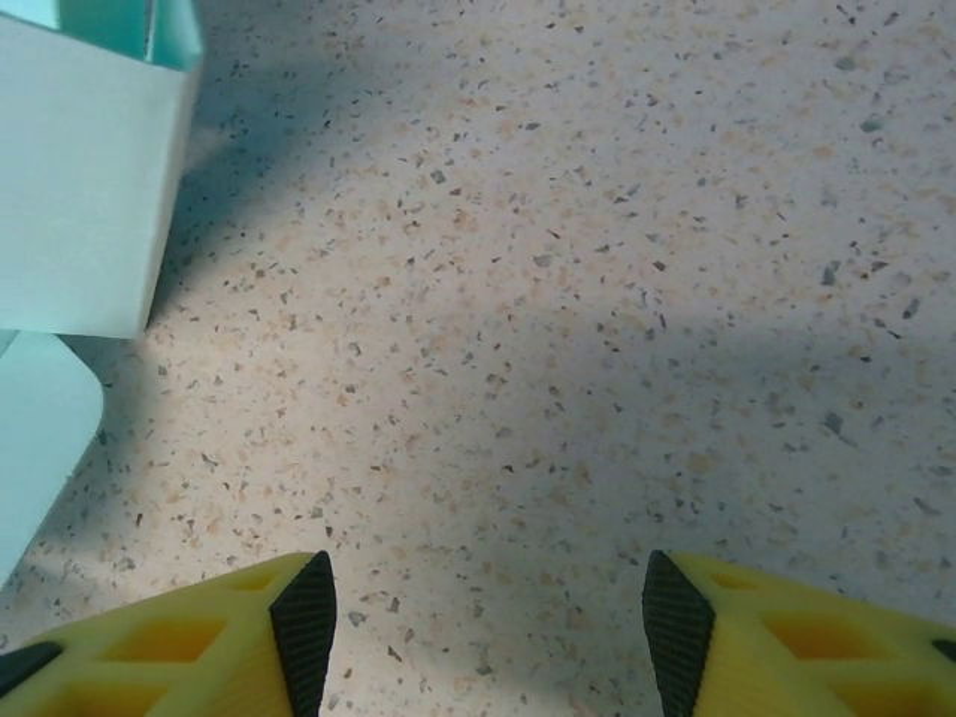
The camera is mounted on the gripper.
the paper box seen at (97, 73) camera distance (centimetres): 11.0
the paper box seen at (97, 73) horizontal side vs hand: left
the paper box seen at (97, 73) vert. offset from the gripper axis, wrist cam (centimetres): 7.3 up
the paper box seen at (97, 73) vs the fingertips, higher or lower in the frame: higher
